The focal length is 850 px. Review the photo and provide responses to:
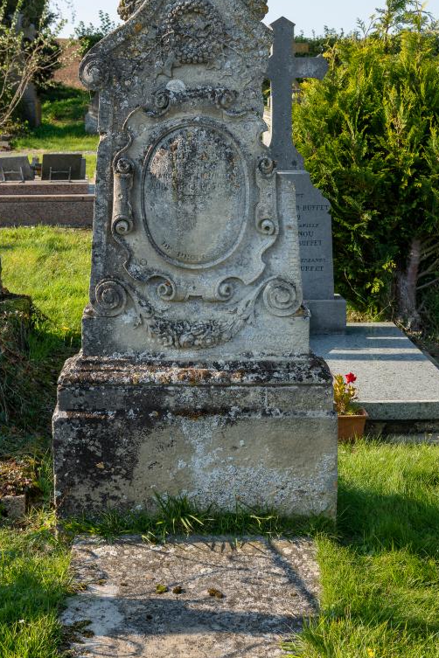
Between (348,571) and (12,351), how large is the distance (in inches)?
108

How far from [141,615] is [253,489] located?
2.79ft

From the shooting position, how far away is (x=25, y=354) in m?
6.08

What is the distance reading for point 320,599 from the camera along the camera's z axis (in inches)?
124

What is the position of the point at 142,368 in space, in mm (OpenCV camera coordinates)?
(-337, 171, 3694)

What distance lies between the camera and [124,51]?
356cm

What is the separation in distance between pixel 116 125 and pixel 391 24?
7821 mm

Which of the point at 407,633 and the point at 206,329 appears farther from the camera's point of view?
the point at 206,329

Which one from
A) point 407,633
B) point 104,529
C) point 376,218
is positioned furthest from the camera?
point 376,218

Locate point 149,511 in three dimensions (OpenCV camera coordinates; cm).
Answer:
(-31, 79, 372)

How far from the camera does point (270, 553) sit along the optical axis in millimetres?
3497

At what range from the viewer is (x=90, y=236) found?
10601mm

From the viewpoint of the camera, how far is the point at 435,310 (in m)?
8.67

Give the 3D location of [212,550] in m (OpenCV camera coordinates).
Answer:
(-0.03, 0.91, 3.52)

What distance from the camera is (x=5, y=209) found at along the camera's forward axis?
11669 millimetres

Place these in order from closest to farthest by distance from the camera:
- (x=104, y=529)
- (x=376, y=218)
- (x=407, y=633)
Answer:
(x=407, y=633) → (x=104, y=529) → (x=376, y=218)

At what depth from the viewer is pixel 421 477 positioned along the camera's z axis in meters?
4.45

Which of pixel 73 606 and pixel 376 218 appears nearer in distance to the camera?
pixel 73 606

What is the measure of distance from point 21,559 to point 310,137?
6046 mm

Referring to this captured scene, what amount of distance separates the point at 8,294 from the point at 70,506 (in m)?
3.50

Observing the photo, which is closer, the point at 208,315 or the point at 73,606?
the point at 73,606

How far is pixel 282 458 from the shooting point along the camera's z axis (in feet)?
12.1

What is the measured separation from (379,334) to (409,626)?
460 centimetres
